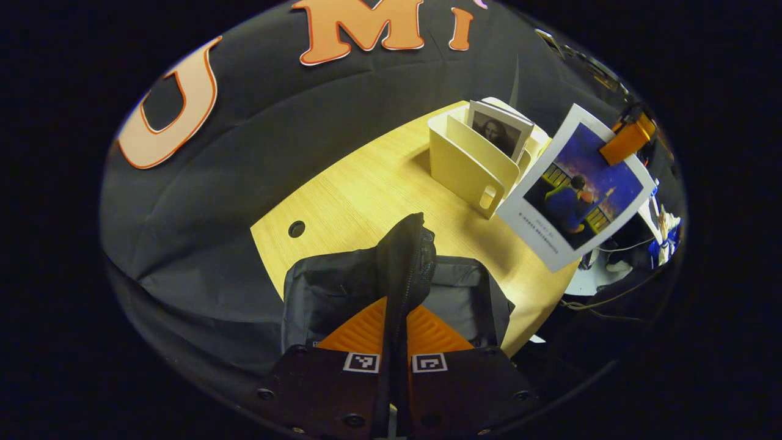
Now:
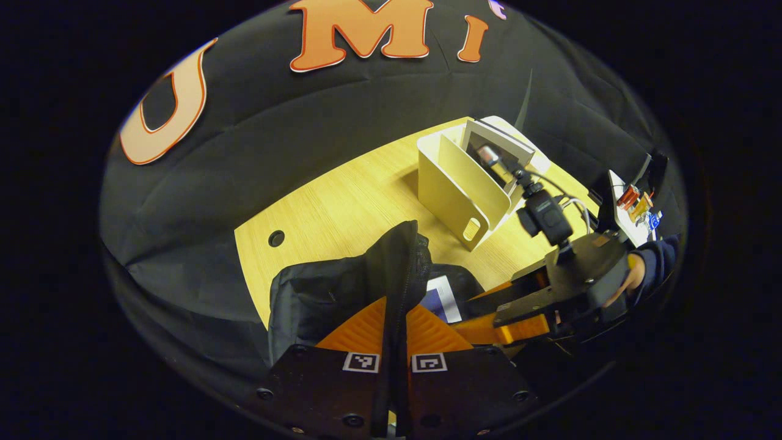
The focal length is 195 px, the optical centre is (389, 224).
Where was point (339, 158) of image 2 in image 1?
[349, 146]
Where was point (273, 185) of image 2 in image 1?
[287, 177]
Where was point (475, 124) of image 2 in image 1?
[477, 104]
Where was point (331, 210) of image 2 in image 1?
[349, 195]
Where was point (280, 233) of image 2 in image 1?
[299, 224]
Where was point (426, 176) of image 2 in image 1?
[437, 154]
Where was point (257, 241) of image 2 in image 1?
[276, 234]
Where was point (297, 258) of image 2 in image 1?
[320, 245]
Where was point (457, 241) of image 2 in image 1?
[475, 211]
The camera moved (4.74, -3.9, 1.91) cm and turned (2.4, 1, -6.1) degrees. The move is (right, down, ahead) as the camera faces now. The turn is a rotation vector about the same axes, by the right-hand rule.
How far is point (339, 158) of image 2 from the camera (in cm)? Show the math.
In image 1: (349, 146)
Lens distortion: too large to triangulate
Depth by eye ≈ 57.3 cm
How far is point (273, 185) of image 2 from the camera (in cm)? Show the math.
In image 1: (287, 177)
Lens distortion: too large to triangulate
Depth by eye ≈ 48.6 cm
